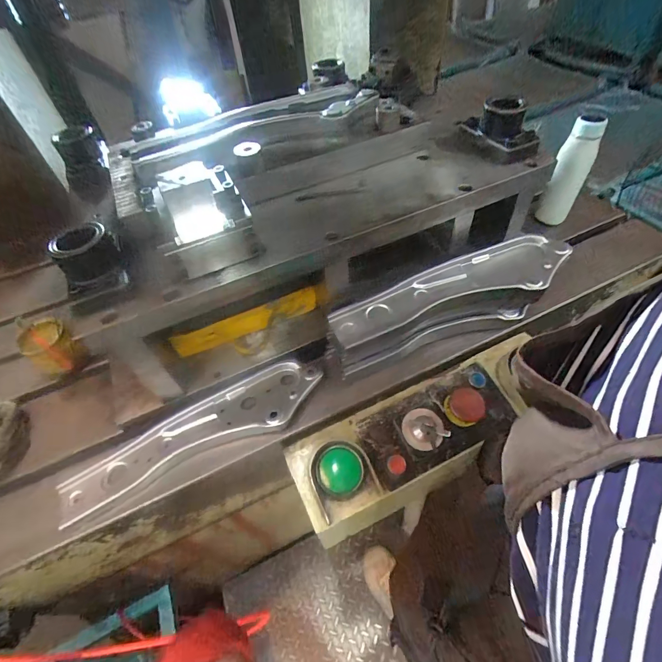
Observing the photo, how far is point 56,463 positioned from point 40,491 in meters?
0.048

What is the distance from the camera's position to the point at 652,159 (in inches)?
70.27

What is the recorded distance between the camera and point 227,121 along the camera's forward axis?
639 mm

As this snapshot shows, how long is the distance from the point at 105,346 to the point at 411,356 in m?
0.484

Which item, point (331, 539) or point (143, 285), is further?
point (331, 539)

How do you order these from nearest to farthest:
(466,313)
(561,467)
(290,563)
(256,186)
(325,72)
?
(561,467) < (256,186) < (466,313) < (325,72) < (290,563)

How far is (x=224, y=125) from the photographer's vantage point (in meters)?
0.641

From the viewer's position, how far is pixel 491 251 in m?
0.656

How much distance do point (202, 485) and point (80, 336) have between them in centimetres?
28.8

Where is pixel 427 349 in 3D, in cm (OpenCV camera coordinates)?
(17.7, 3.5, 68.0)

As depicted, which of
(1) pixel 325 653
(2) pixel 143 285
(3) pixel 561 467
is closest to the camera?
(3) pixel 561 467

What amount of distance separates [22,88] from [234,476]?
1.084 metres

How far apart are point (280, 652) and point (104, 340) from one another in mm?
1018

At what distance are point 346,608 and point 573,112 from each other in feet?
9.097

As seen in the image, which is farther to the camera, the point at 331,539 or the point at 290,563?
the point at 290,563

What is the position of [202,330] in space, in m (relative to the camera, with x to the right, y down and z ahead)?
(-0.217, 0.000, 0.623)

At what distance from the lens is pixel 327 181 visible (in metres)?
0.639

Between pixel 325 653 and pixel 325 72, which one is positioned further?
pixel 325 653

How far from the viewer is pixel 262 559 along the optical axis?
3.699 ft

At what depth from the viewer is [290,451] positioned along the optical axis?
23.37 inches

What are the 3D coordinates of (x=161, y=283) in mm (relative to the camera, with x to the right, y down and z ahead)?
(-223, -63, 483)

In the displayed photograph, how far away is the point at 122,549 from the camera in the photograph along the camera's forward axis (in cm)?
61.1

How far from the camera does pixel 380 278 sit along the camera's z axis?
750 mm
